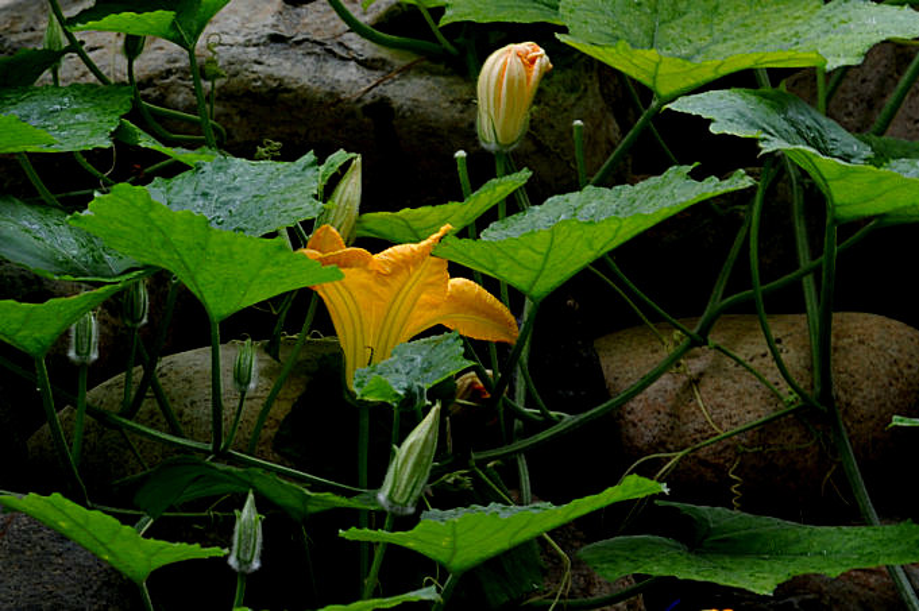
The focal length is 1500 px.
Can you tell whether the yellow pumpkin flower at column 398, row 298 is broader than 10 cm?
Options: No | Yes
Yes
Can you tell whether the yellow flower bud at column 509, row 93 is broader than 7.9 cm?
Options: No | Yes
No
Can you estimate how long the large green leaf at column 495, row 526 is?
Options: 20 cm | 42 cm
20 cm
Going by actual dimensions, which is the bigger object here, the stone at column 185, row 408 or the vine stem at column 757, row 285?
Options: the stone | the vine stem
the stone
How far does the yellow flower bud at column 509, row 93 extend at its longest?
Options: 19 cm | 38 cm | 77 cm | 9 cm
9 cm
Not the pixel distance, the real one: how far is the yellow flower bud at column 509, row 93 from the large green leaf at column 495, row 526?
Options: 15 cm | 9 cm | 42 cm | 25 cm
42 cm
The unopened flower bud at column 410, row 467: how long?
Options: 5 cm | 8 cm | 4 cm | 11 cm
8 cm
